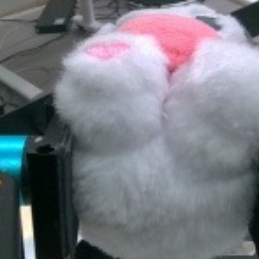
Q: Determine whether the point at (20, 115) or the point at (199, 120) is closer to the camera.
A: The point at (199, 120).
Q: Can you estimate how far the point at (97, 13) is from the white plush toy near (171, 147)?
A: ~2.352 m.
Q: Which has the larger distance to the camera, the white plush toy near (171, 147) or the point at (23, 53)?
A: The point at (23, 53).
